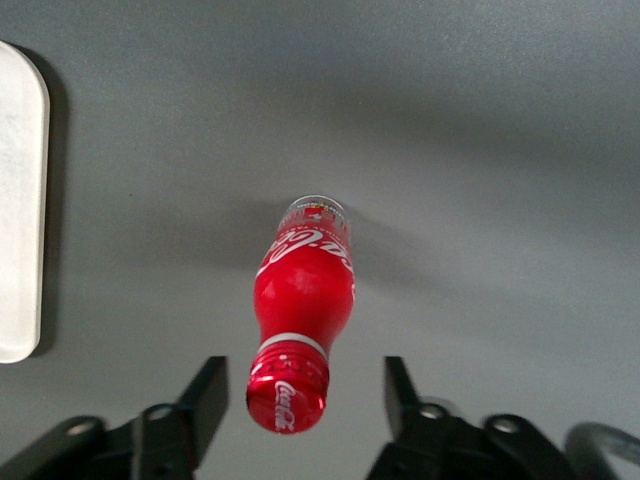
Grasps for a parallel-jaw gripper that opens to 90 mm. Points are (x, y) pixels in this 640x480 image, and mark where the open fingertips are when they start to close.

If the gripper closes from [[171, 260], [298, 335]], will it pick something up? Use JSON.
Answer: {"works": false, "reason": "finger_hits_object"}

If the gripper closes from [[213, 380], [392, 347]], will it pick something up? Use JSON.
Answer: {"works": true}

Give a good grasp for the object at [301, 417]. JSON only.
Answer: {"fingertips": [[234, 318], [360, 339]]}

